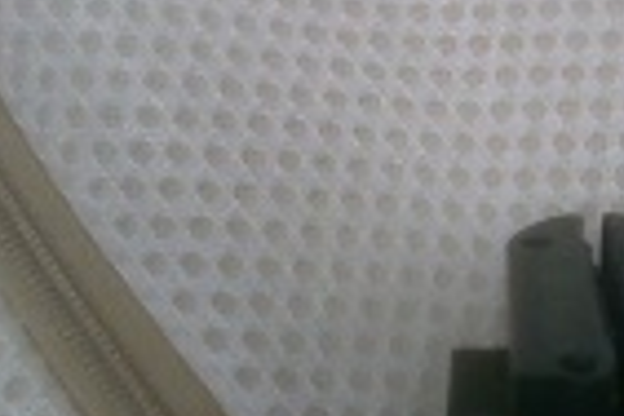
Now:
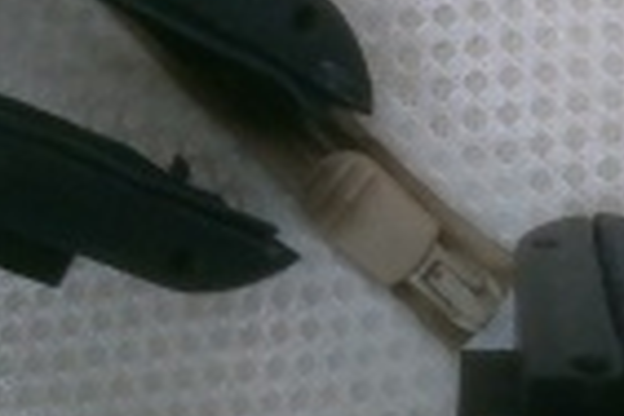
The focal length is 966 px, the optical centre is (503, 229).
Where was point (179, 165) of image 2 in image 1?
moved
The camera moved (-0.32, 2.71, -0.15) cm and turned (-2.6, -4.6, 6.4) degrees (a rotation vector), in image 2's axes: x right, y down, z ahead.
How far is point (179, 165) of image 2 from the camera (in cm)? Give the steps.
In image 1: it moved, so can't triangulate
Depth by eye ≈ 12.4 cm
